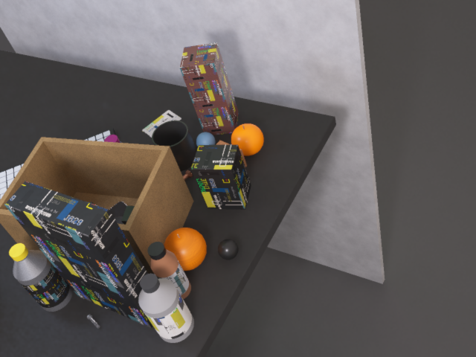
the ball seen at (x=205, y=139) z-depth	1.4m
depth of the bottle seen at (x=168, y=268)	1.1m
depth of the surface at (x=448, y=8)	3.0m
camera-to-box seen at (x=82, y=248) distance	1.0m
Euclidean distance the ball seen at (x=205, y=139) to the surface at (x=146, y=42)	0.5m
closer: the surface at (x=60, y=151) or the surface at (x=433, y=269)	the surface at (x=60, y=151)
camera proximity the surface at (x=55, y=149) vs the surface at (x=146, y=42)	the surface at (x=55, y=149)
